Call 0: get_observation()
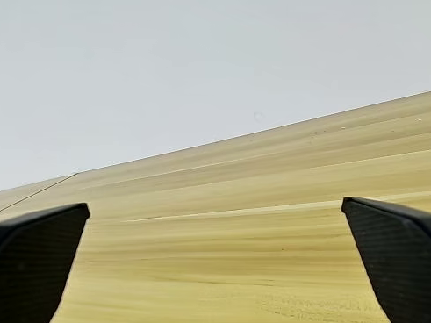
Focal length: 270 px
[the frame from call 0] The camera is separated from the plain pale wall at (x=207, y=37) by 23.4 inches.
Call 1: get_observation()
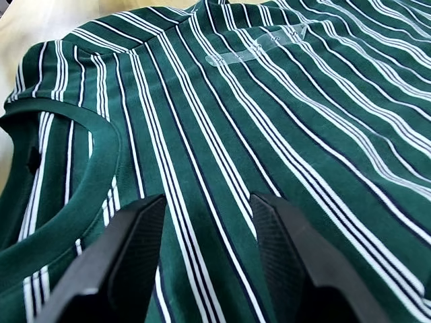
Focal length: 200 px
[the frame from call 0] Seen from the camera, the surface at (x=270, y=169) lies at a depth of 17.5 inches.
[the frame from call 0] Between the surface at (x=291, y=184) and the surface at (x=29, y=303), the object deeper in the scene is the surface at (x=291, y=184).
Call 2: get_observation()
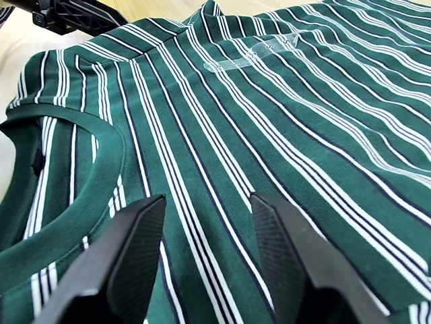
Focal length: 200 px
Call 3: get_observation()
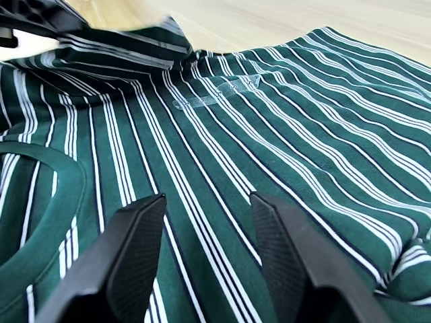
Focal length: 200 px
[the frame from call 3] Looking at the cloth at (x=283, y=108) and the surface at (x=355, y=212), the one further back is the cloth at (x=283, y=108).
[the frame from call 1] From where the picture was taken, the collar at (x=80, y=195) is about 5.4 inches away.
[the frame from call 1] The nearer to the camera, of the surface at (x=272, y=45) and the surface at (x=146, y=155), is the surface at (x=146, y=155).
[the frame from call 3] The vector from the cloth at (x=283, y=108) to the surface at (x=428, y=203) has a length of 5.1 inches.
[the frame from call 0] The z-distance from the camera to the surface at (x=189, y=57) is 24.7 inches.
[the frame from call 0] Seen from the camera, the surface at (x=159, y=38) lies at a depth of 24.9 inches.
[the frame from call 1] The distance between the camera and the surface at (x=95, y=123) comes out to 6.9 inches.
